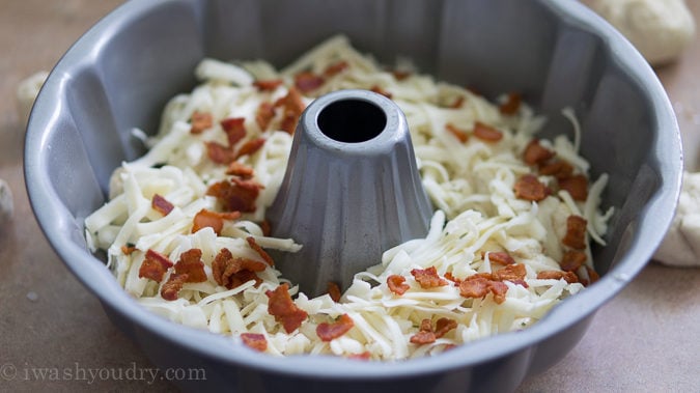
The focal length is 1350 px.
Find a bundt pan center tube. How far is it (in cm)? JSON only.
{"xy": [346, 189], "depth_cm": 49.6}
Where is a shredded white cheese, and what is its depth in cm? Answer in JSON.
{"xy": [367, 302], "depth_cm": 48.3}
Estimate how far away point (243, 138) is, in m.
0.556
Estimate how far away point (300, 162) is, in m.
0.501
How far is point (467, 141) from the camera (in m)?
0.557
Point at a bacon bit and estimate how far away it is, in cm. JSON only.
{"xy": [235, 194], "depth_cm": 52.7}
